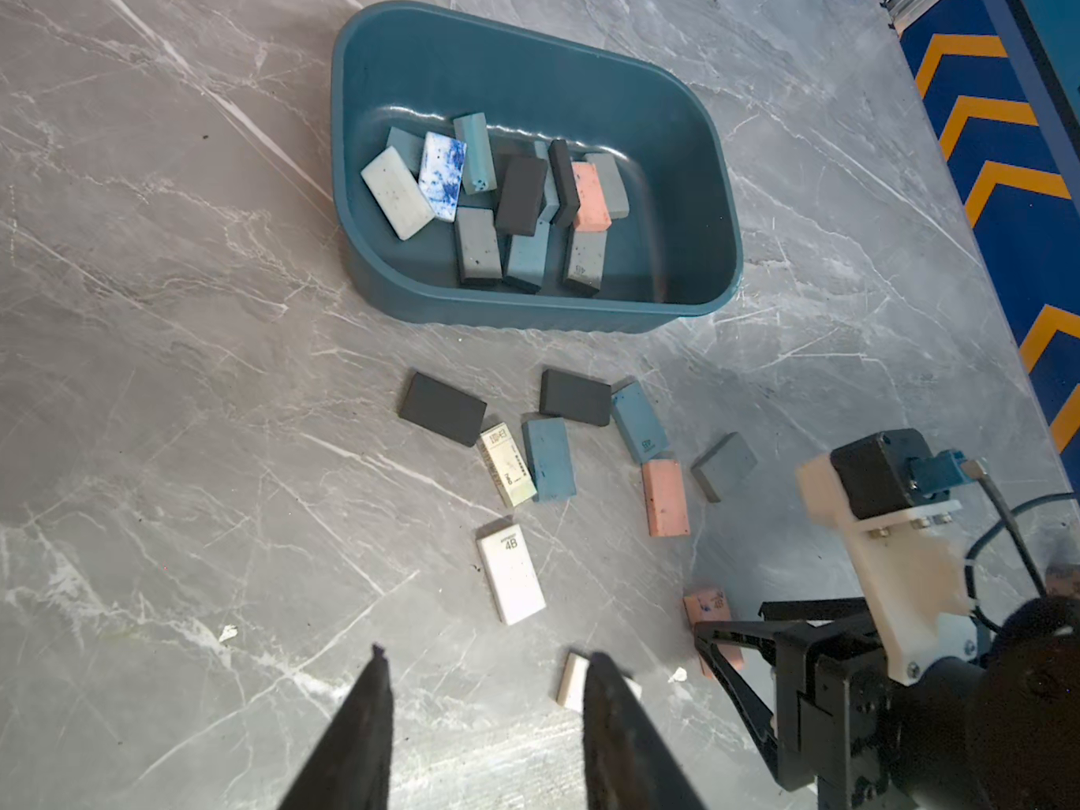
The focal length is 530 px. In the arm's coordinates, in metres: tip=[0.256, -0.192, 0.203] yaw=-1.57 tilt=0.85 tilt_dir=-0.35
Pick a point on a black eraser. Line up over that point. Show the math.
Black eraser: at (439, 406)
Going straight down, the gripper lands at: (355, 612)
Error right in the picture: about 0.035 m
Error up in the picture: about 0.100 m
Picture right, in the arm's axes = (cos(yaw), sin(yaw)) = (cos(-1.57), sin(-1.57)) = (0.001, -1.000)
Picture up, in the arm's axes = (-sin(yaw), cos(yaw)) = (1.000, 0.001)
Move = error right * picture right + error up * picture up = 0.035 * (0.001, -1.000) + 0.100 * (1.000, 0.001) = (0.100, -0.035) m
Goal = tip + move = (0.256, -0.192) + (0.100, -0.035) = (0.356, -0.227) m
Distance to move = sqrt(0.100^2 + (-0.035)^2) = 0.106 m
Already lined up (within 0.02 m)? 0.106 >= 0.02, so no
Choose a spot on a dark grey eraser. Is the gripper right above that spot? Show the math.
Dark grey eraser: at (522, 183)
Going straight down, the gripper lands at: (355, 612)
Error right in the picture: about 0.079 m
Error up in the picture: about 0.233 m
Picture right, in the arm's axes = (cos(yaw), sin(yaw)) = (cos(-1.57), sin(-1.57)) = (0.001, -1.000)
Picture up, in the arm's axes = (-sin(yaw), cos(yaw)) = (1.000, 0.001)
Move = error right * picture right + error up * picture up = 0.079 * (0.001, -1.000) + 0.233 * (1.000, 0.001) = (0.233, -0.079) m
Goal = tip + move = (0.256, -0.192) + (0.233, -0.079) = (0.489, -0.271) m
Distance to move = sqrt(0.233^2 + (-0.079)^2) = 0.246 m
Lined up (within 0.02 m)? 0.246 >= 0.02, so no
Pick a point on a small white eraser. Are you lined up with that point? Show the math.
Small white eraser: at (506, 561)
Going straight down, the gripper lands at: (355, 612)
Error right in the picture: about 0.076 m
Error up in the picture: about 0.023 m
Picture right, in the arm's axes = (cos(yaw), sin(yaw)) = (cos(-1.57), sin(-1.57)) = (0.001, -1.000)
Picture up, in the arm's axes = (-sin(yaw), cos(yaw)) = (1.000, 0.001)
Move = error right * picture right + error up * picture up = 0.076 * (0.001, -1.000) + 0.023 * (1.000, 0.001) = (0.023, -0.076) m
Goal = tip + move = (0.256, -0.192) + (0.023, -0.076) = (0.279, -0.268) m
Distance to move = sqrt(0.023^2 + (-0.076)^2) = 0.079 m
Lined up (within 0.02 m)? 0.079 >= 0.02, so no
